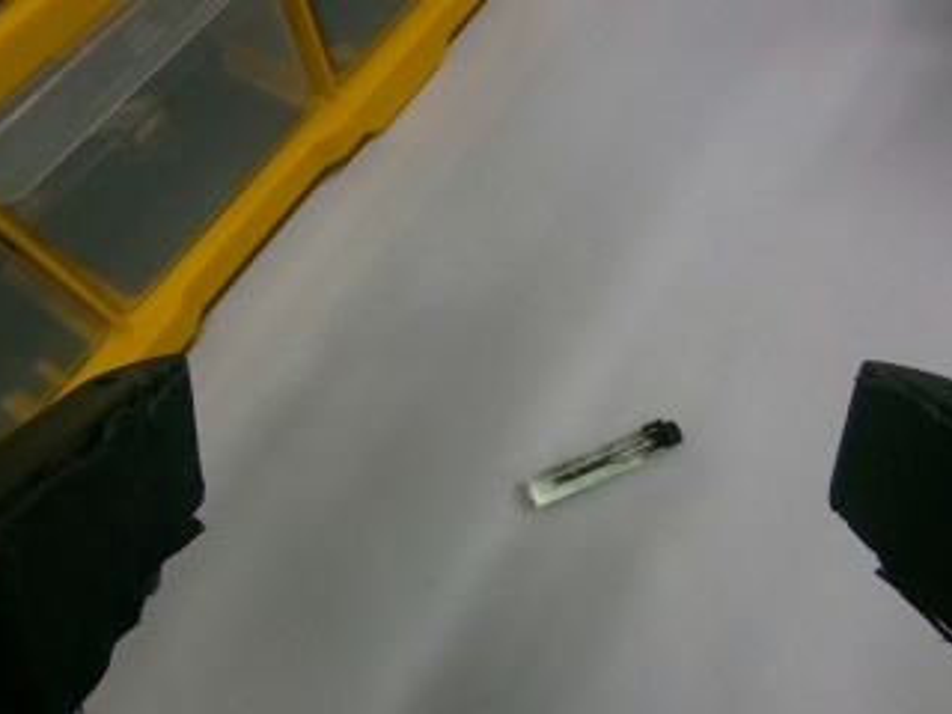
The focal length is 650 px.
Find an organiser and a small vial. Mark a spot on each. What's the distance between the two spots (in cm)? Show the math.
Organiser: pixel (114, 153), depth ≈ 19.4 cm
Small vial: pixel (605, 462), depth ≈ 20.5 cm
Offset in the image plane ≈ 17.8 cm
Depth offset = 20.5 − 19.4 = 1.1 cm
Total distance = √(offset in the image plane² + depth offset²) = √(17.8² + 1.1²) = 17.8 cm
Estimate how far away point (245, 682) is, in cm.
19.4
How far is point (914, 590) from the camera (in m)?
0.079
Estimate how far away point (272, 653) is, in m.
0.196
